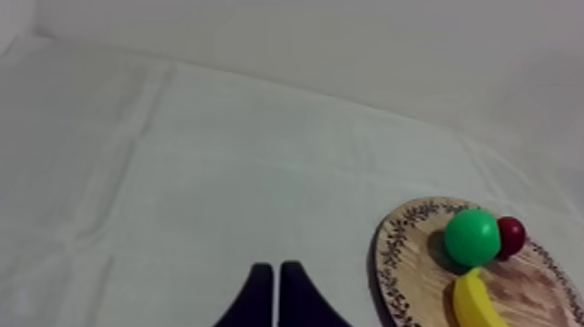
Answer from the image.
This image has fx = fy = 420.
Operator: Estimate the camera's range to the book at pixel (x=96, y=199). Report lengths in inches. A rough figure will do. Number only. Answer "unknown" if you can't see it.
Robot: unknown
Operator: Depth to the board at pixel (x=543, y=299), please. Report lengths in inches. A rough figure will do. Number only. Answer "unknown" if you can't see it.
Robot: 17
